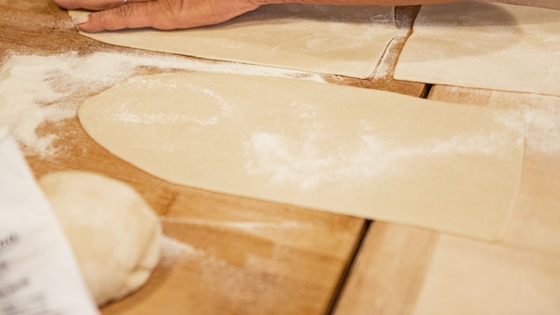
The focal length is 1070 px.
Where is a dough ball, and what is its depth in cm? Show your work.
Location: (106, 230)
Edge pixels: (68, 171), (140, 286)
Span in pixels = sqrt((140 - 68)**2 + (286 - 171)**2) = 136 px
Real span ~ 9.5 cm
Distance from the camera = focal length * real span / span in pixels = 1070 * 9.5 / 136 = 74.7 cm
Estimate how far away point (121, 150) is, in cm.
84.6
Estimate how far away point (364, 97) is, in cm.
88.1
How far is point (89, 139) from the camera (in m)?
0.862
